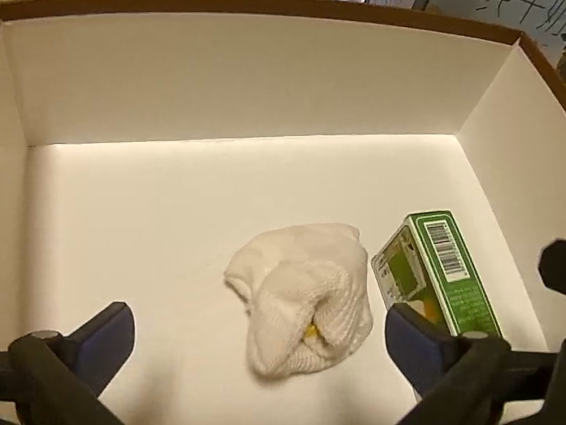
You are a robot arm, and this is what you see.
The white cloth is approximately 59 millimeters in width.
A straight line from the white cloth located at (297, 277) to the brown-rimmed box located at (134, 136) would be 154 millimeters long.
